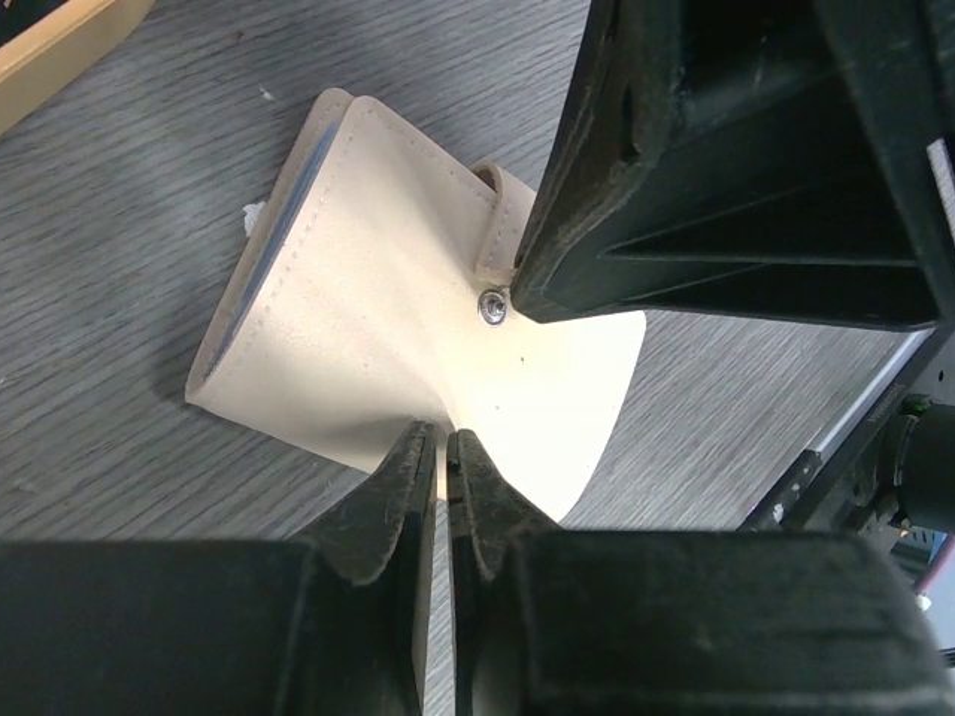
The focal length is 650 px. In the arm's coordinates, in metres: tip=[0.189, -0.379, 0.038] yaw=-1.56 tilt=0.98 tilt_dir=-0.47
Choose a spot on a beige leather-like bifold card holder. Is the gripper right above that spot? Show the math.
Beige leather-like bifold card holder: at (399, 336)
Spot straight below the gripper: (389, 427)
Error right in the picture ≈ -0.012 m
Error up in the picture ≈ 0.023 m
Picture right, in the arm's axes = (cos(yaw), sin(yaw)) = (cos(-1.56), sin(-1.56)) = (0.011, -1.000)
Picture up, in the arm's axes = (-sin(yaw), cos(yaw)) = (1.000, 0.011)
Move = error right × picture right + error up × picture up = -0.012 × (0.011, -1.000) + 0.023 × (1.000, 0.011) = (0.023, 0.012) m
Target = tip + move = (0.189, -0.379) + (0.023, 0.012) = (0.212, -0.367) m
Length of the move = √(0.023² + 0.012²) = 0.026 m
Lined up (within 0.02 m)? 0.026 ≥ 0.02, so no
